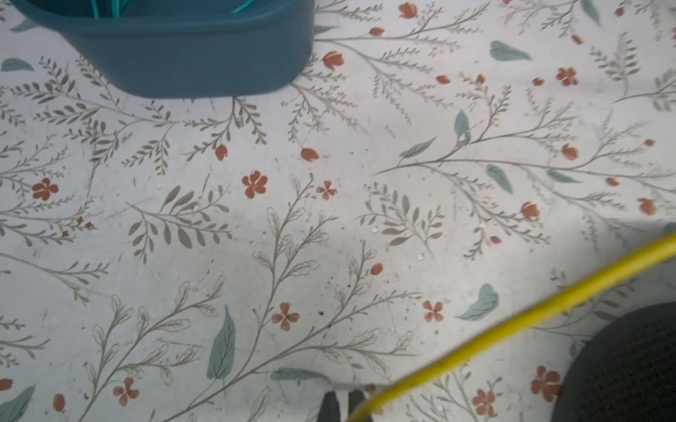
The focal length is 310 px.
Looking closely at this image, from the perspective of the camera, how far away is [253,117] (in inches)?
8.46

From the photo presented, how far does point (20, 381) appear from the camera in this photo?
15.7 centimetres

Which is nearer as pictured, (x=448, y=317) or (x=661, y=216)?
(x=448, y=317)

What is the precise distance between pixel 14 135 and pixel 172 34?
0.141 metres

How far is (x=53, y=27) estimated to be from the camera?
0.502ft

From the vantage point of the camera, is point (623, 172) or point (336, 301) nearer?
point (336, 301)

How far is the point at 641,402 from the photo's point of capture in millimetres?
151

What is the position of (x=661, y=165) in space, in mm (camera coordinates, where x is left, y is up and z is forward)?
(-217, 28, 207)

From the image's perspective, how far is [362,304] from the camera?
17.3 centimetres

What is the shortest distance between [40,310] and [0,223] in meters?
0.060

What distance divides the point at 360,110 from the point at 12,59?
0.807 ft

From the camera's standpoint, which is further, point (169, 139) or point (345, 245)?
point (169, 139)

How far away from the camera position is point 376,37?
241mm

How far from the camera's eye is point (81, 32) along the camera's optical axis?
0.506 ft

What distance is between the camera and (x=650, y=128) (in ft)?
0.713

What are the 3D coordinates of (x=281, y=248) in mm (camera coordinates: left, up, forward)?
(33, -21, 184)

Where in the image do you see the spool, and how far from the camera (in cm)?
(665, 400), 15.0 cm

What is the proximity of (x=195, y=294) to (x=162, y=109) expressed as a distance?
122mm
